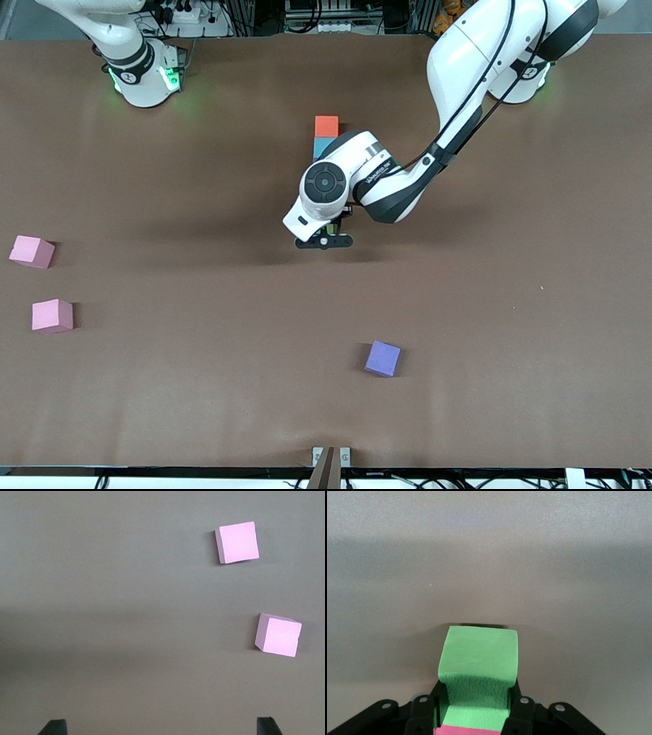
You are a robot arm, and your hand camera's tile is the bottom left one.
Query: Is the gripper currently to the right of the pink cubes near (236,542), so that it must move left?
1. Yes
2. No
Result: 2.
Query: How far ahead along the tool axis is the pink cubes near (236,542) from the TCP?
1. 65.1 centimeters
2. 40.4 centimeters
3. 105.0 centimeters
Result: 2.
